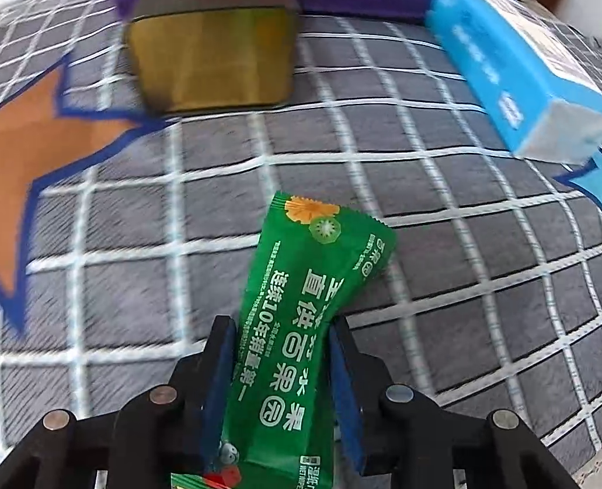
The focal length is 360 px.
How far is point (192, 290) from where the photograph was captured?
129 millimetres

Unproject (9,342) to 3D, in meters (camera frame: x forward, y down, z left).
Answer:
(0.107, 0.041, 0.118)

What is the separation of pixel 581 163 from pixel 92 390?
0.33m

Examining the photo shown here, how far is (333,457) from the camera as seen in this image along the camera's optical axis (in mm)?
102

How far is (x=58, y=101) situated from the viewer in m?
0.17

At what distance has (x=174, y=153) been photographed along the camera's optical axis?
160mm

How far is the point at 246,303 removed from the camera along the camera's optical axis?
0.396 ft

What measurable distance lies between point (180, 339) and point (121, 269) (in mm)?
37

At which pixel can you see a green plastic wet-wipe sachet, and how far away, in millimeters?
(294,356), 114 millimeters

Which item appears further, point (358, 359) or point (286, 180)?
point (286, 180)

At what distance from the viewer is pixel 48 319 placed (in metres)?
0.11

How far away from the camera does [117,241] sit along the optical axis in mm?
134

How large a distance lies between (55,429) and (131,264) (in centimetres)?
8.0

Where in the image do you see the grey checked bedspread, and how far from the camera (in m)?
[431,204], 0.165 m

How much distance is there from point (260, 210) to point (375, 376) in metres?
0.09

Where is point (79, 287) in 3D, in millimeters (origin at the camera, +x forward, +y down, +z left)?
(123, 18, 87)

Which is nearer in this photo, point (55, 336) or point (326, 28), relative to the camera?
point (55, 336)

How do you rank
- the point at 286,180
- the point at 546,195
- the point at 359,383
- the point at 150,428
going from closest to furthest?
1. the point at 150,428
2. the point at 359,383
3. the point at 286,180
4. the point at 546,195

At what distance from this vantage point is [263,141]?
0.556 feet
